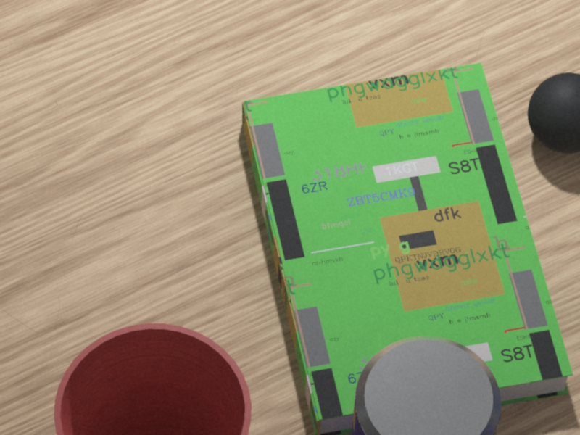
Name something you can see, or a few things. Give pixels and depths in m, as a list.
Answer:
- ball (557, 113): 1.311 m

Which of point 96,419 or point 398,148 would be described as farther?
point 398,148

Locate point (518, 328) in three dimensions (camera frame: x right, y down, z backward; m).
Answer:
(0.114, 0.056, -1.265)

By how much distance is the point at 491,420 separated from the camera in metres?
1.128

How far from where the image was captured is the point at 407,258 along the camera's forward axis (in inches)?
50.53

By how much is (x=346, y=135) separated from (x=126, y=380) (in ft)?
0.648

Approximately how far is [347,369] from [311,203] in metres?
0.097

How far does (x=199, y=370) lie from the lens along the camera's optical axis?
3.927 ft

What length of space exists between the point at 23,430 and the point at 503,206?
27.1cm

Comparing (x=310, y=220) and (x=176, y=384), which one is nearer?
(x=176, y=384)

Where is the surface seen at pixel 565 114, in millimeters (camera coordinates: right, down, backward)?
(143, -53, -1310)

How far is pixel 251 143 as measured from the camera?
1318 mm

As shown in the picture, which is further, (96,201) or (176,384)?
(96,201)

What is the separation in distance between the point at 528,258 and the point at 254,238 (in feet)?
0.470

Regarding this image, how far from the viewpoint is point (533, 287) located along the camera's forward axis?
50.26 inches

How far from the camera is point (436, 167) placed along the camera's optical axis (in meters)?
1.312

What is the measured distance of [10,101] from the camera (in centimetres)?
135.2

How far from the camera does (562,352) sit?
1258 mm
